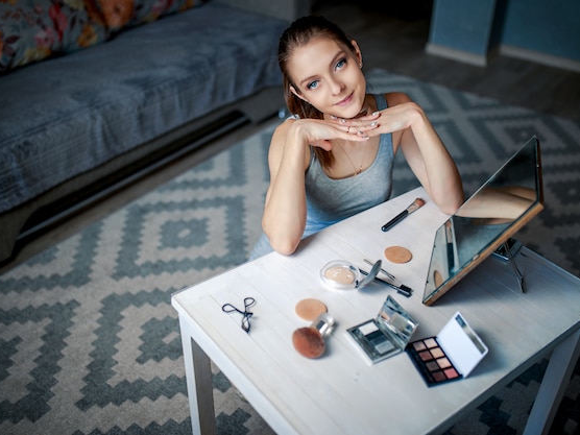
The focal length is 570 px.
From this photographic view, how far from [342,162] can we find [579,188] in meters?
1.40

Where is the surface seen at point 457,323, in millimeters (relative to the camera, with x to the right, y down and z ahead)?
(269, 171, 918)

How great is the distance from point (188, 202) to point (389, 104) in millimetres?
1051

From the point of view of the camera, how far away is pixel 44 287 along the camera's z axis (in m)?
1.79

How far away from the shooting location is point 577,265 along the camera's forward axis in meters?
1.88

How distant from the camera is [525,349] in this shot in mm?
939

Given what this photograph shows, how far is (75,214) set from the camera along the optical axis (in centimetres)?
212

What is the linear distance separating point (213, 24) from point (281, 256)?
6.05 feet

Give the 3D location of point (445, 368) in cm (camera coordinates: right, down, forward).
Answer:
(25, 24, 90)

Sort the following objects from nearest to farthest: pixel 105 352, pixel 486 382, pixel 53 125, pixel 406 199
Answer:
pixel 486 382
pixel 406 199
pixel 105 352
pixel 53 125

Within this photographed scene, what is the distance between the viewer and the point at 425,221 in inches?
48.5

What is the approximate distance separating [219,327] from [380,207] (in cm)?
49

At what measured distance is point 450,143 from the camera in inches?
100

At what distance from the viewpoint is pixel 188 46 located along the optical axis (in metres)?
2.42

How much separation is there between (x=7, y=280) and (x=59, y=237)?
25 cm

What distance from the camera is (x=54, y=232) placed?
6.69 feet

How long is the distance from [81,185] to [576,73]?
2.78 m

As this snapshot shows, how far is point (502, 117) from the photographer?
279 cm

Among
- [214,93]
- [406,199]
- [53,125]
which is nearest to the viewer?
[406,199]

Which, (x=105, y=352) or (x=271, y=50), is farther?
(x=271, y=50)

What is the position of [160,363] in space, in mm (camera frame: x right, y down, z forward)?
(-348, 391, 1540)

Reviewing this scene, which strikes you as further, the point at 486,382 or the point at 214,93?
the point at 214,93
